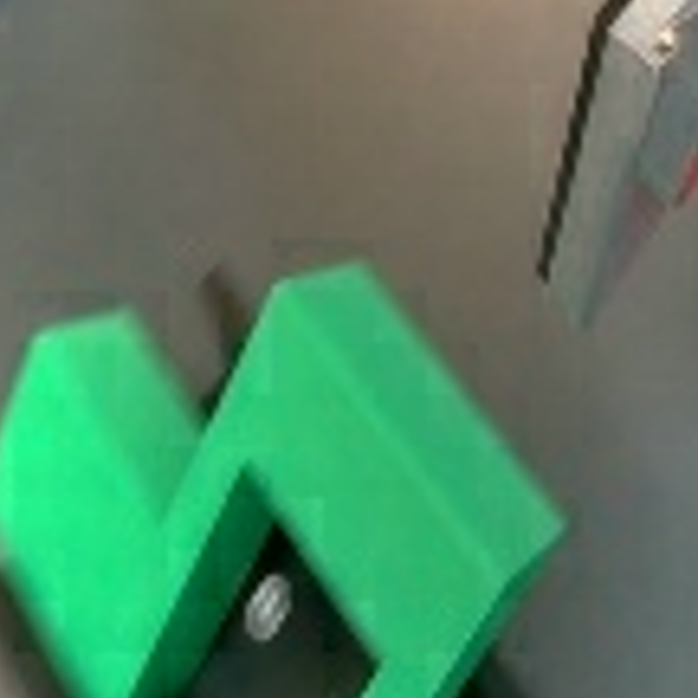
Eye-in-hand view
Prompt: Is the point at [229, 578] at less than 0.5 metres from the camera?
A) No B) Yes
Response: B)

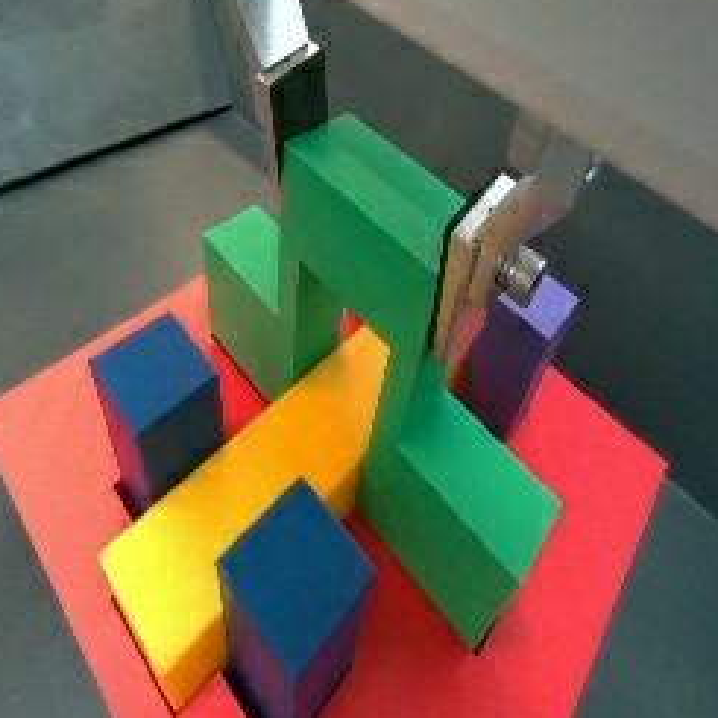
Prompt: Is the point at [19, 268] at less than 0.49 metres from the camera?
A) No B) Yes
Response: B)

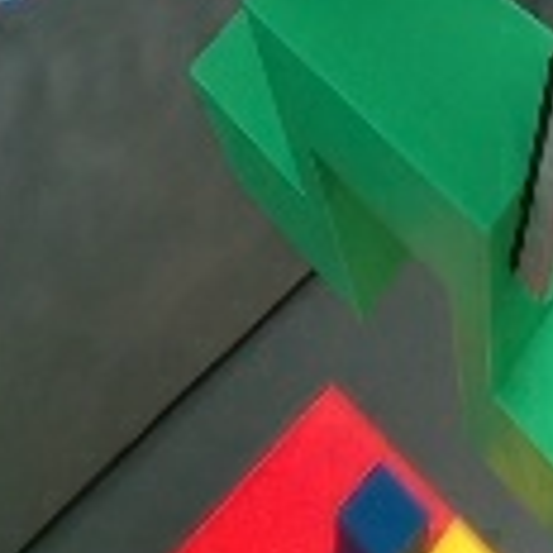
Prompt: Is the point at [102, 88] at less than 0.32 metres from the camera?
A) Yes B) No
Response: B)

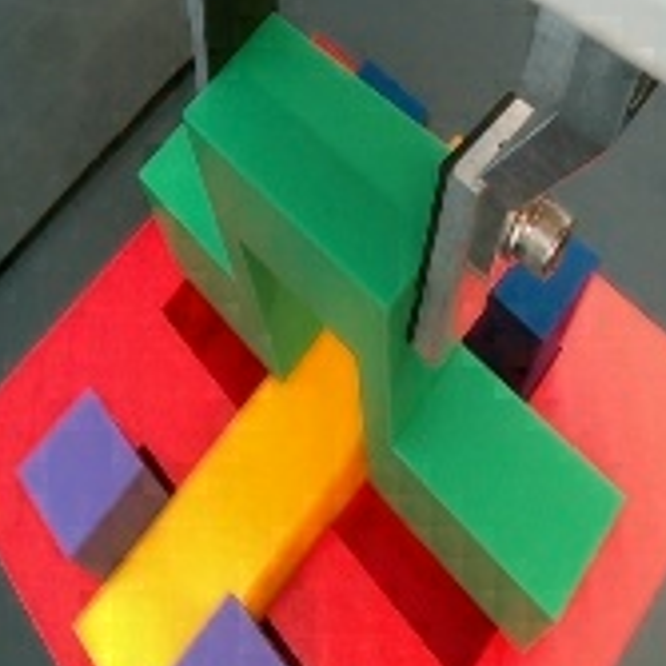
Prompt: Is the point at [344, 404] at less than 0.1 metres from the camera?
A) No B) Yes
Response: A)

